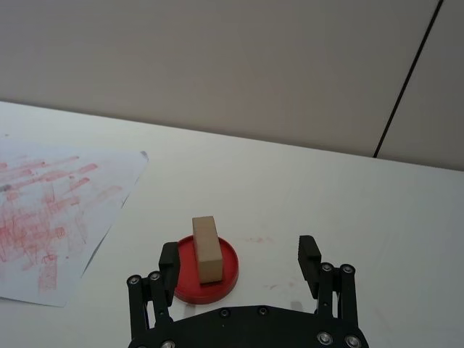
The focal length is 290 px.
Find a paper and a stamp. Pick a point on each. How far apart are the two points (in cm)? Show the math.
Paper: at (43, 218), depth ≈ 28.2 cm
Stamp: at (206, 250), depth ≈ 22.6 cm
Gap across the image ≈ 16.9 cm
Depth gap = 28.2 − 22.6 = 5.6 cm
Total distance = √(gap across the image² + depth gap²) = √(16.9² + 5.6²) = 17.8 cm
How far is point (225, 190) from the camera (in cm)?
32.8
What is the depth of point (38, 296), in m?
0.230
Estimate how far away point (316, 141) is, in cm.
41.1
